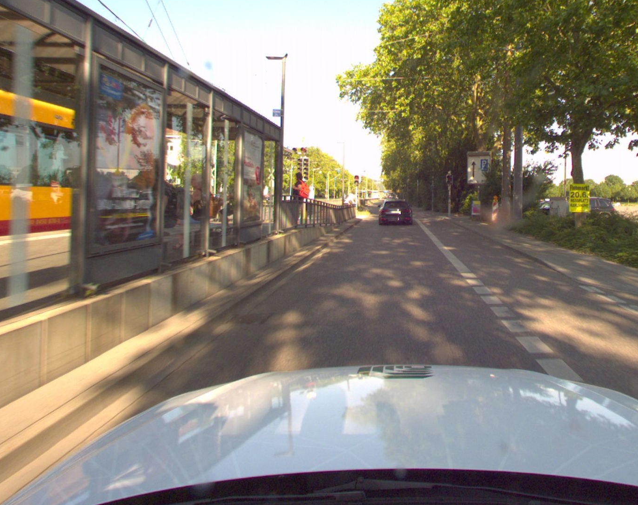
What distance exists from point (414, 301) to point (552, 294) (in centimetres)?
226

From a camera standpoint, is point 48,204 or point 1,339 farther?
point 48,204

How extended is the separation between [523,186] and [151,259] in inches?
872

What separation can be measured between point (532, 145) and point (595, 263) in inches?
409

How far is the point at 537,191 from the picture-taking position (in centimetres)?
2244

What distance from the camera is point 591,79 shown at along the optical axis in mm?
9961

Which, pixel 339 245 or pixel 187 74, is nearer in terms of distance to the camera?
pixel 187 74

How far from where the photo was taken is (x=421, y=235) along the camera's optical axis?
1861 cm

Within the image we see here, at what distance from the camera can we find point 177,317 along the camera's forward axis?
6.13 meters

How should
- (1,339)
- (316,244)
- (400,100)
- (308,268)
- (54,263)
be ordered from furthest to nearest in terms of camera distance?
1. (400,100)
2. (316,244)
3. (308,268)
4. (54,263)
5. (1,339)

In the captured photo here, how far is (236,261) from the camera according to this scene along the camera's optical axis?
26.5 ft

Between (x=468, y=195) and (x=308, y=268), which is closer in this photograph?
(x=308, y=268)

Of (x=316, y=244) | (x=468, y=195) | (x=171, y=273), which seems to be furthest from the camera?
(x=468, y=195)

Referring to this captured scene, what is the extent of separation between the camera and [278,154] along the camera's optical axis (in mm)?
11141

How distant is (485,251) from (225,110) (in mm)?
8752

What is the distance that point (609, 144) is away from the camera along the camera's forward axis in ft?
55.2

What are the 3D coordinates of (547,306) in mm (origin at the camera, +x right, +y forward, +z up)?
(3332, 6302, -789)

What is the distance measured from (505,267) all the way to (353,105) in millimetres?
24180

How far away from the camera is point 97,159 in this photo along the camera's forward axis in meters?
4.65

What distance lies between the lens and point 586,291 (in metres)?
7.01

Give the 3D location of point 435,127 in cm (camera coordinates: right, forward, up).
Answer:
(863, 3160, 903)

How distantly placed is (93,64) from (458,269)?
770cm

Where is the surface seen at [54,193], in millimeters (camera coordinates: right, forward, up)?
(-5634, 10826, 1344)
